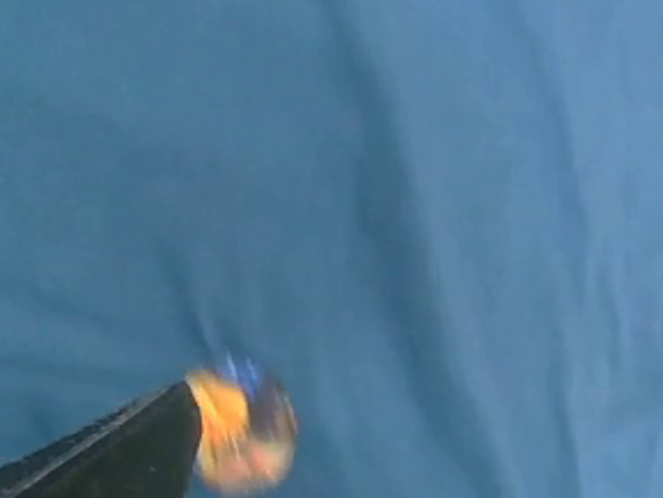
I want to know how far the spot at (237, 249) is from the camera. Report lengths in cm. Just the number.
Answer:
30.9
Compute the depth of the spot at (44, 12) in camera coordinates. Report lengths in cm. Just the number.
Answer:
28.9
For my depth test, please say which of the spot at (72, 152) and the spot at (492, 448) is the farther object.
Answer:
spot at (492, 448)
